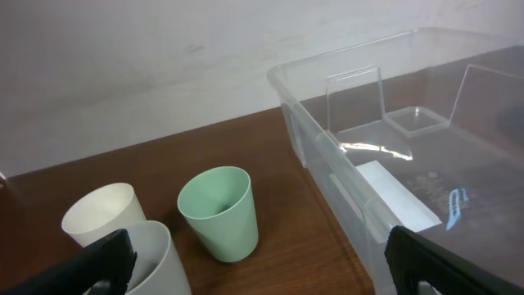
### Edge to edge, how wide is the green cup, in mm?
roughly 65 mm

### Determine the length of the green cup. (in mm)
100 mm.

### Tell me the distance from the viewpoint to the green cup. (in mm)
Close to 315 mm.

